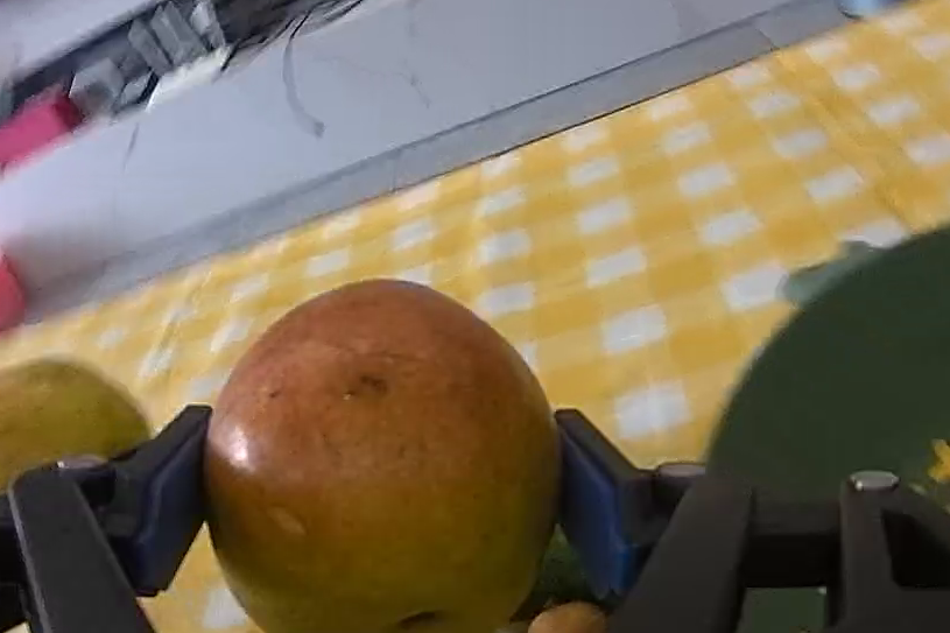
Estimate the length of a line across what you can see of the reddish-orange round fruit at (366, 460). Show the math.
Actual size ≈ 4.8 cm
Opposite edges: (204, 460), (561, 460)
Size in pixels = 561 − 204 = 357 px
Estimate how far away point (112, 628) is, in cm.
6.3
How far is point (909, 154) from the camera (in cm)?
39.5
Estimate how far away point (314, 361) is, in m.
0.11
